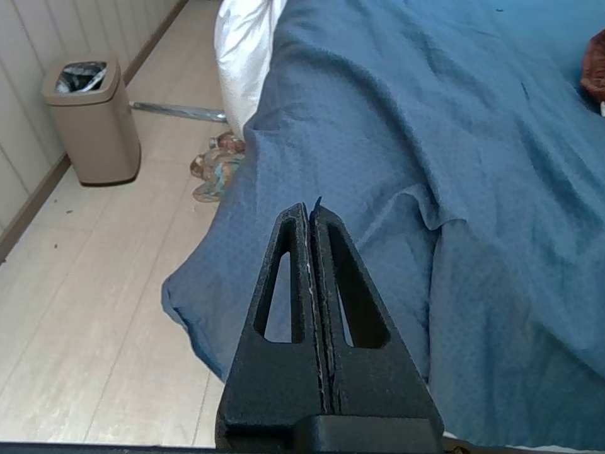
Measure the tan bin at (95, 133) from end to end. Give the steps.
Real size ≈ 33.4 cm
Edge pixels: (73, 57), (110, 184)
Apparent size = √((110 - 73)² + (184 - 57)²) = 132 px
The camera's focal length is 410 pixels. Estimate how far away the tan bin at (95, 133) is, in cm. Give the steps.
Depth = focal length × real size / apparent size = 410 × 33.4 / 132 = 103.7 cm
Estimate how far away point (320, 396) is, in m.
0.072
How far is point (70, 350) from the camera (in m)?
0.852
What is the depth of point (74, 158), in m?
1.074
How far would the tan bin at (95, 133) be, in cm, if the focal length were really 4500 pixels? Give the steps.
Depth = focal length × real size / apparent size = 4500 × 33.4 / 132 = 1138.6 cm
